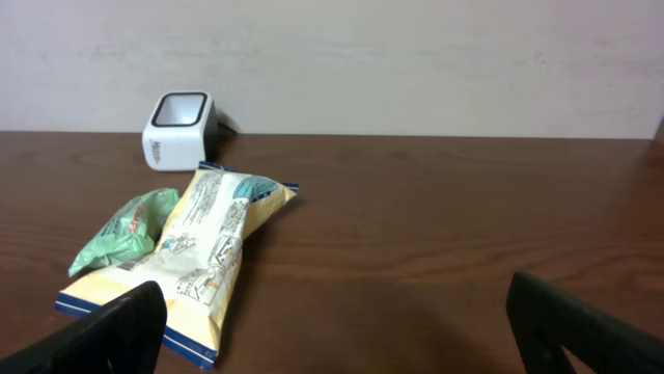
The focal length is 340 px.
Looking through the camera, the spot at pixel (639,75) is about 21 in away.
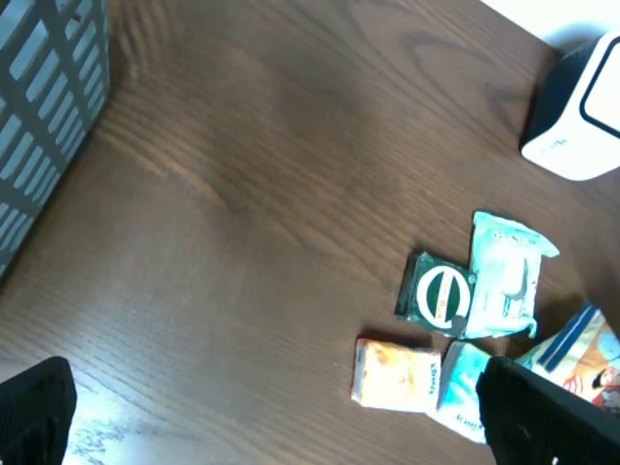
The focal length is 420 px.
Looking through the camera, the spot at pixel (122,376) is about 13 in away.
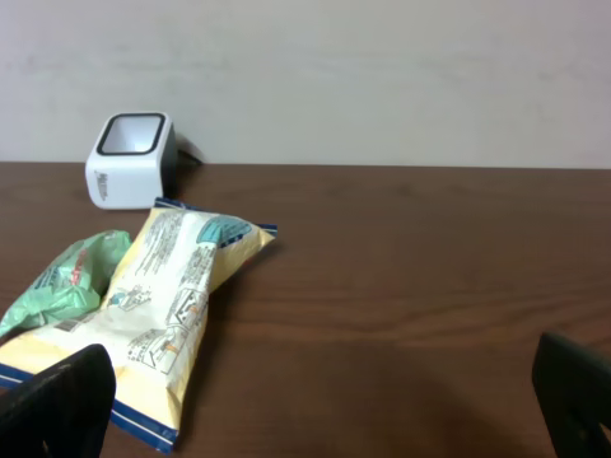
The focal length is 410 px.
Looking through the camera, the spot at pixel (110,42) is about 21 in away.
